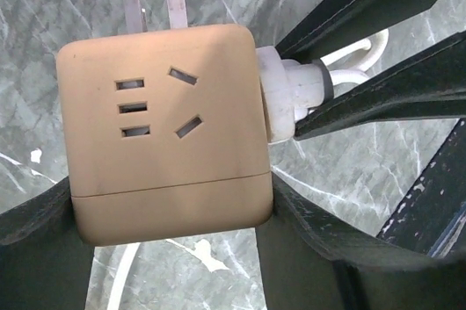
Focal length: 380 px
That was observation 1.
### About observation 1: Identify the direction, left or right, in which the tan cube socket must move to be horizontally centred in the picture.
Right

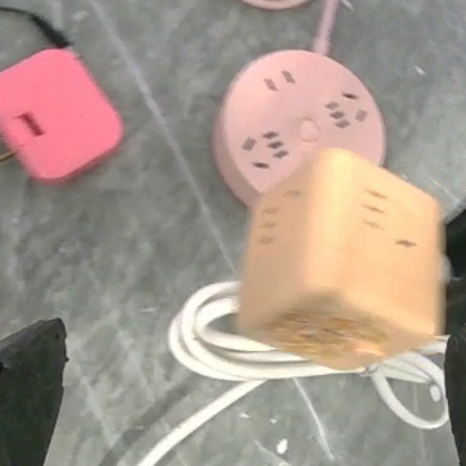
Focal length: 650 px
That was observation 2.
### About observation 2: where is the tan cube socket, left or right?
Right

